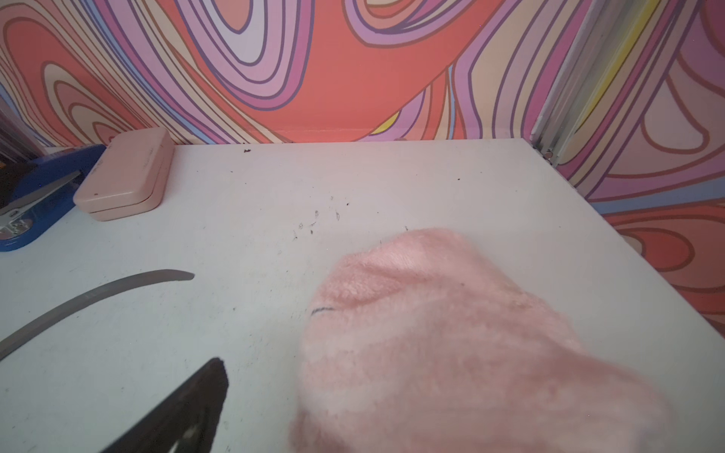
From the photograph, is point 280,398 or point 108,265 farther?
point 108,265

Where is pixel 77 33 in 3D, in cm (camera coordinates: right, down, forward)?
(-37.7, -24.9, 34.9)

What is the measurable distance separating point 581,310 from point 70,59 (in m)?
0.677

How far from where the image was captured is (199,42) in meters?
0.352

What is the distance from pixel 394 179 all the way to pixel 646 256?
293 millimetres

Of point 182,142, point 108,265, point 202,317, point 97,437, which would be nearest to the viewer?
point 97,437

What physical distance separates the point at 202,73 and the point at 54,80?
23.5 centimetres

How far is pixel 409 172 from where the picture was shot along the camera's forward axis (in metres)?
0.334

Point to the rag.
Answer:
(431, 333)

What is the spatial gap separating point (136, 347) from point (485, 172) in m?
0.391

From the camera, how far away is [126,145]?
1.104 ft

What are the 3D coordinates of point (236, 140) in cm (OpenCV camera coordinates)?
(-19.4, -13.7, 43.4)

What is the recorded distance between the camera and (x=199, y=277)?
22.8cm

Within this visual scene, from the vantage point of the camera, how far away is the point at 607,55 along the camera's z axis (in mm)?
307

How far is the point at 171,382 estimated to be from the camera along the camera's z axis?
168 millimetres

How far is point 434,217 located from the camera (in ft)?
0.896

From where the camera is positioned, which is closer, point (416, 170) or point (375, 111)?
point (416, 170)

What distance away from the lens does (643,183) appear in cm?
28.7
